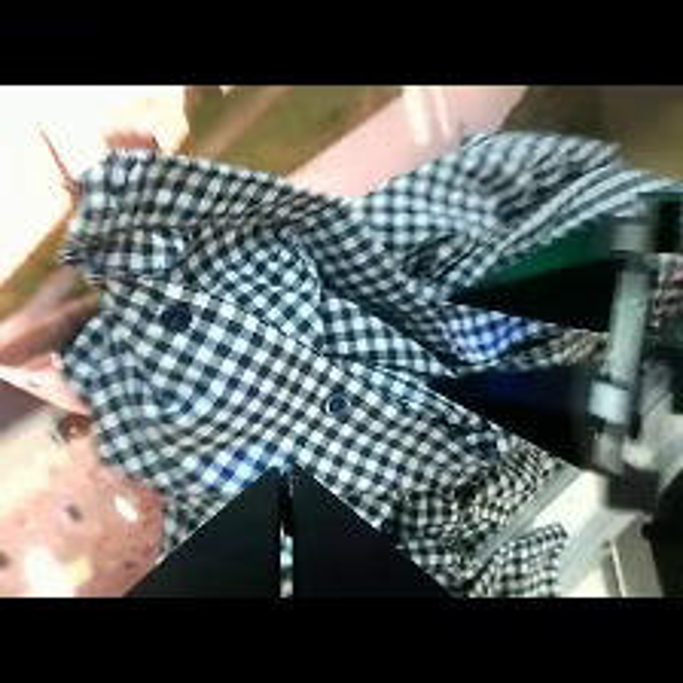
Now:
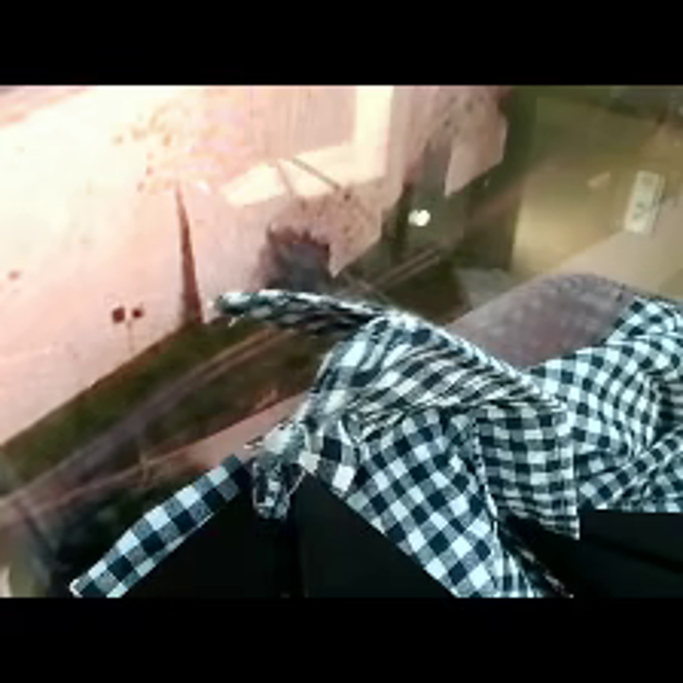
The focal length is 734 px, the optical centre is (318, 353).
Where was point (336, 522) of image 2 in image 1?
on the gripper
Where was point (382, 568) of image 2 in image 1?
on the gripper
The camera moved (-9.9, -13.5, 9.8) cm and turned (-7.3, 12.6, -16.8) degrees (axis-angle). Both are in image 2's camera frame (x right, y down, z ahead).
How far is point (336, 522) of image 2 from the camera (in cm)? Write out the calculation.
Match in image 1: it moves with the camera, so can't triangulate
Depth ≈ 12.4 cm
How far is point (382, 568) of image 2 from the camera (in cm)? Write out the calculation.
Match in image 1: it moves with the camera, so can't triangulate
Depth ≈ 10.7 cm
